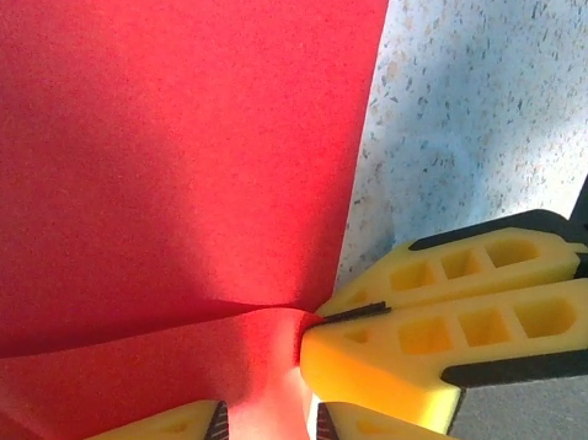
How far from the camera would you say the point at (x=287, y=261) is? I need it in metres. It's 0.110 m away.
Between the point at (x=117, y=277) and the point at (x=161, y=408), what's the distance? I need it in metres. 0.029 m
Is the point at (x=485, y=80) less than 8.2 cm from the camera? no
